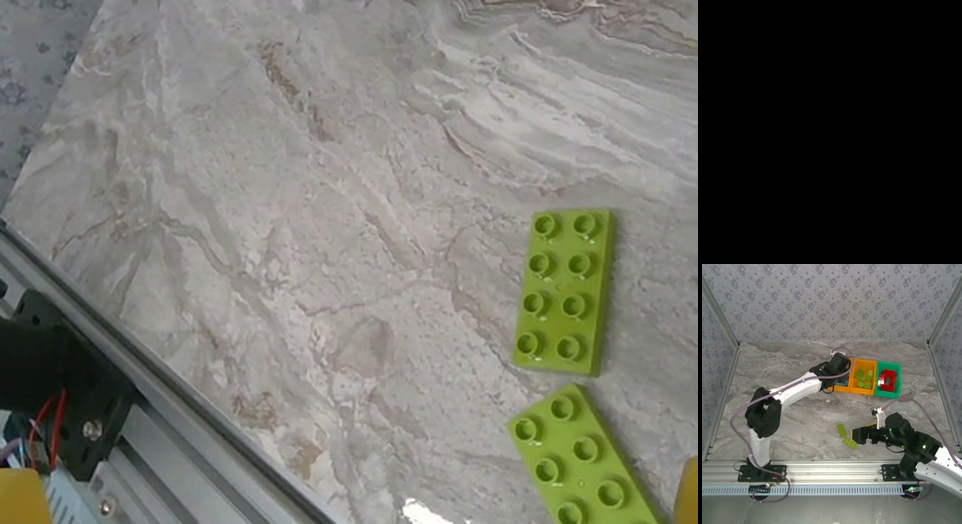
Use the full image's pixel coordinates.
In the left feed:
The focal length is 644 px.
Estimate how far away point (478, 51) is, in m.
0.322
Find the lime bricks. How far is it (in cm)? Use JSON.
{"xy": [567, 286], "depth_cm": 24.5}
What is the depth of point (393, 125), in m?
0.343
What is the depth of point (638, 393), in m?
0.227
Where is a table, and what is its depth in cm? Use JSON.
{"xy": [370, 103], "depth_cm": 36.0}
